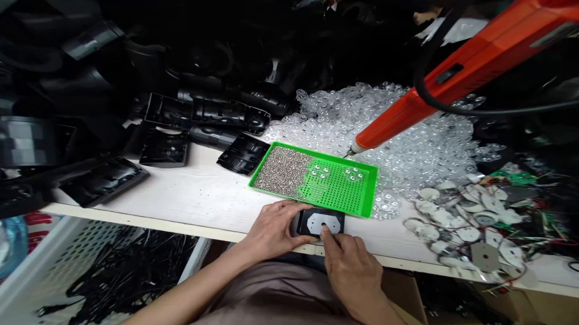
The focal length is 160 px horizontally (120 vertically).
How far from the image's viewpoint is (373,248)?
305 mm

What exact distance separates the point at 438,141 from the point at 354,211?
0.981 feet

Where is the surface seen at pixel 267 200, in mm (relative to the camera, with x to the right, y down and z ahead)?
(-47, 109, 332)

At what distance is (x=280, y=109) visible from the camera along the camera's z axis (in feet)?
1.28

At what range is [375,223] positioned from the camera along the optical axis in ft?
1.07

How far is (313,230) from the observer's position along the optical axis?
0.902 feet

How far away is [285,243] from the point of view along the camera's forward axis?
0.809 ft

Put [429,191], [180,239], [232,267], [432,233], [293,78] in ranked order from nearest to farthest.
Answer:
[232,267]
[432,233]
[429,191]
[293,78]
[180,239]

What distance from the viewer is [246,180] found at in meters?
0.35

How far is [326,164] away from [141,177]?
384mm

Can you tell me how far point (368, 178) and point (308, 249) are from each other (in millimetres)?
235

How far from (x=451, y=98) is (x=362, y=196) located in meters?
0.28

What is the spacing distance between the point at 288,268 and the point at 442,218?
1.140 feet

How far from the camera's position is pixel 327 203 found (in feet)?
1.07

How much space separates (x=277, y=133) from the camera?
398 millimetres

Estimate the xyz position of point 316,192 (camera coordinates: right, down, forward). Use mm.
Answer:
(58, 86, 334)

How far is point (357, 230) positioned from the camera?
32.1cm

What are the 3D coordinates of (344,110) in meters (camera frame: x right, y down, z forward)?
(0.129, -0.162, 0.381)

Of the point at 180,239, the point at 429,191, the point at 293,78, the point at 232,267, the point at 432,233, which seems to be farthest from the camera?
the point at 180,239

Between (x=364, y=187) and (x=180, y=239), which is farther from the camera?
(x=180, y=239)

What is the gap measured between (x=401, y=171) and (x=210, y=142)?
1.400ft
